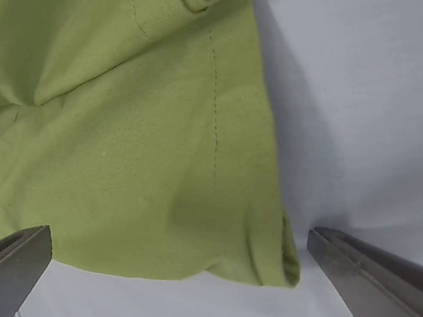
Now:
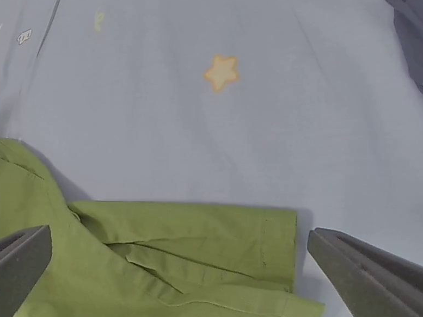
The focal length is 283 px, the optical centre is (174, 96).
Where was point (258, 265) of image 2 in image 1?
[219, 61]
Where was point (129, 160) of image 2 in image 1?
hidden
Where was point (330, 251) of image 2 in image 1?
on the gripper
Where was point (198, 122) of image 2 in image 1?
out of view
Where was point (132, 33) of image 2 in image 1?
out of view
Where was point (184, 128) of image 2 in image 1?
out of view
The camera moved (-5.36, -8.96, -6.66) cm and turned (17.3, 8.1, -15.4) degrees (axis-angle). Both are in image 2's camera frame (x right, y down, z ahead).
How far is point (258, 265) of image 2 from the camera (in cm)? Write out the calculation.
Match in image 1: (219, 61)
Lens distortion: too large to triangulate
Depth by eye ≈ 16.2 cm
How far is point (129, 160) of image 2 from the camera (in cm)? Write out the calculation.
Match in image 1: hidden, so can't triangulate
Depth by eye ≈ 25.9 cm
